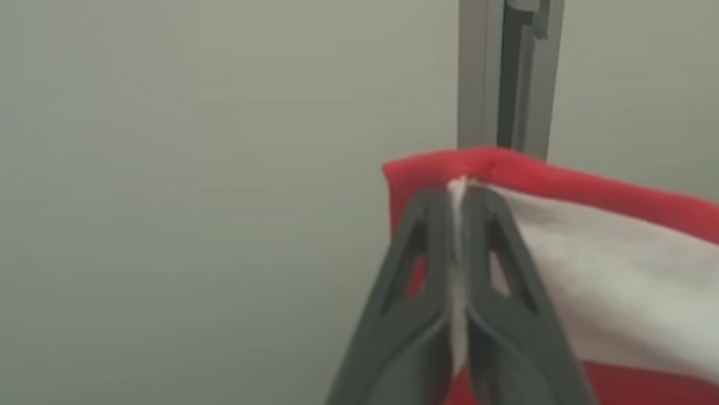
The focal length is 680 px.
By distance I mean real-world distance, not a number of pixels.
The point at (705, 59) and the point at (359, 97) are twenty-six centimetres apart.
Depth-wise, of the point at (271, 317) and the point at (64, 155), the nearer is the point at (64, 155).
Measured from the camera, the point at (231, 352) is fifty-four centimetres away.
